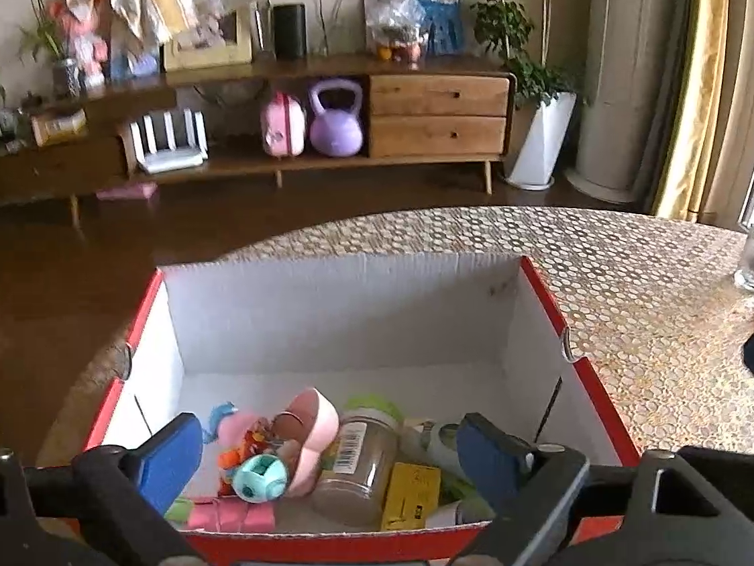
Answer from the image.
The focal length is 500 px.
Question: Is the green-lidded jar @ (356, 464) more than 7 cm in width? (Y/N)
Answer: N.

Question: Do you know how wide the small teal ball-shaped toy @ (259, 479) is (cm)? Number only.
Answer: 3.5

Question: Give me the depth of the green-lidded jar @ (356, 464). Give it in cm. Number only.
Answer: 29.2

